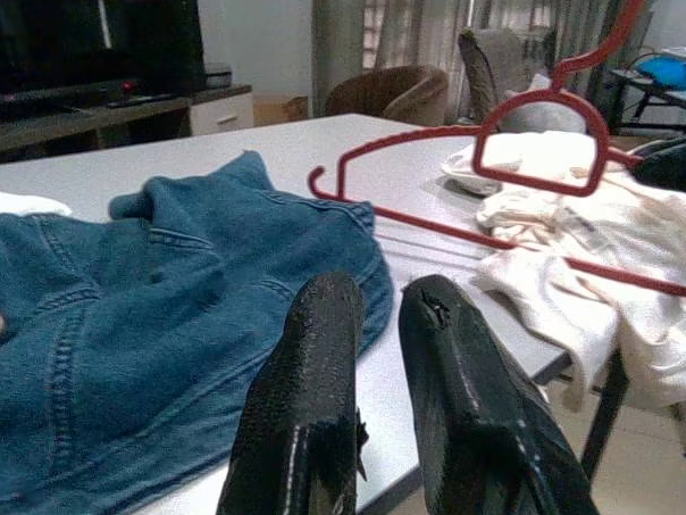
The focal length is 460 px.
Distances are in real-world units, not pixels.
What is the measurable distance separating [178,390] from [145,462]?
31 millimetres

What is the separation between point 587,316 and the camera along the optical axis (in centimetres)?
28.8

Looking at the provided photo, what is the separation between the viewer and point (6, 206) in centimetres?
42.3

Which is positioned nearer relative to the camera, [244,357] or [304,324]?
[304,324]

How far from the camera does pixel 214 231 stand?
305mm

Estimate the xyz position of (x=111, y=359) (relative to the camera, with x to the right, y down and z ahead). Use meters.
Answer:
(-0.098, 0.044, 0.193)

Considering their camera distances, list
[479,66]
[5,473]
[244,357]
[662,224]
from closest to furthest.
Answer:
[5,473]
[244,357]
[662,224]
[479,66]

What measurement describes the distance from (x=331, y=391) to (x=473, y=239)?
330mm

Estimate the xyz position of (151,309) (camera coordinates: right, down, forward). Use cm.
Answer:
(-9.5, 2.6, 22.7)

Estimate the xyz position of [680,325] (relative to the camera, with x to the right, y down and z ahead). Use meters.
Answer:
(0.221, 0.045, 0.298)

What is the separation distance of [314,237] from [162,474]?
0.160m

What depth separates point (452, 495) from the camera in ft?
0.209

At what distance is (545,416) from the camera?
0.061m

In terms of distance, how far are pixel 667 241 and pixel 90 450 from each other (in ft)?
1.240

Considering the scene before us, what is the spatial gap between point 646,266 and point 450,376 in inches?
12.53

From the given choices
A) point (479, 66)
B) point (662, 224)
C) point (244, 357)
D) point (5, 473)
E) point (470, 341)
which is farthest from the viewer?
point (479, 66)

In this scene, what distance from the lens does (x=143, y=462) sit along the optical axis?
185mm

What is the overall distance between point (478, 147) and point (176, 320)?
0.323m

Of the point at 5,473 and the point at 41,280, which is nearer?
the point at 5,473

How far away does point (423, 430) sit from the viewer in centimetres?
7.5

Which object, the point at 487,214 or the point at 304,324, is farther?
the point at 487,214

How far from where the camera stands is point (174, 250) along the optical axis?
0.950 ft

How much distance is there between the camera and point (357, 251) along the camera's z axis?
0.969ft
